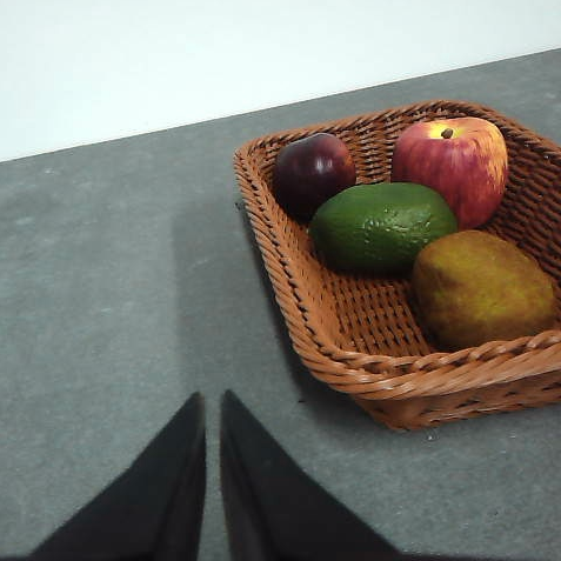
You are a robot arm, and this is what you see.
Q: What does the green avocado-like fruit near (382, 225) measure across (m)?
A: about 0.056 m
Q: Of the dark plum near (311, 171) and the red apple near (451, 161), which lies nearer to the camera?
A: the red apple
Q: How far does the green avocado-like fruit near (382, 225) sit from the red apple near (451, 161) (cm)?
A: about 6.5 cm
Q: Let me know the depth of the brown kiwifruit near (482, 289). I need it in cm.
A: about 24.6 cm
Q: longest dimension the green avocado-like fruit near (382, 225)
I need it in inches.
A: about 3.4 in
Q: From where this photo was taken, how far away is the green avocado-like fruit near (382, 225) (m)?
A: about 0.307 m
